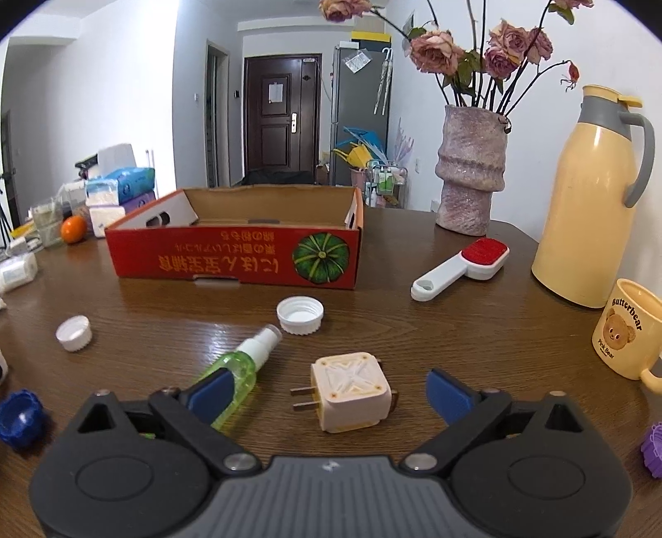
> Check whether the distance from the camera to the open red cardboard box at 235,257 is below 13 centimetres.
no
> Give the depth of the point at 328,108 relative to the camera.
about 394.9 centimetres
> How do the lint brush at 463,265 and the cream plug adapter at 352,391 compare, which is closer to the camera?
the cream plug adapter
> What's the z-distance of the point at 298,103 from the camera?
about 390.7 centimetres
